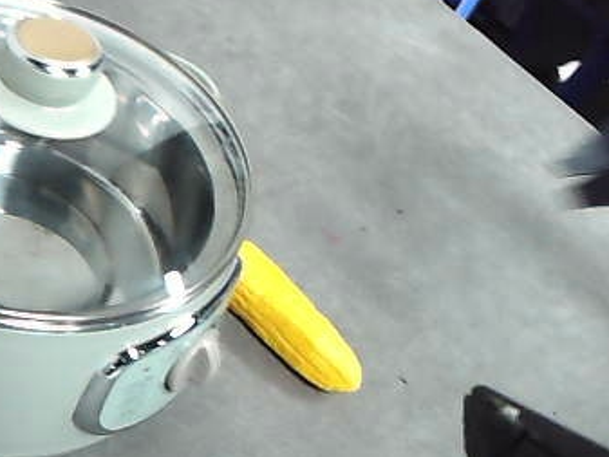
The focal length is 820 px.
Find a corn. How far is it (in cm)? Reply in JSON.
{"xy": [271, 304], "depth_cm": 53.7}
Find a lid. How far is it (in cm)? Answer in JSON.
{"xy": [2, 156], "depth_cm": 51.6}
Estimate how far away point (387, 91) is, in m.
0.84
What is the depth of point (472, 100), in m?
0.89
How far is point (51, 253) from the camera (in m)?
0.53
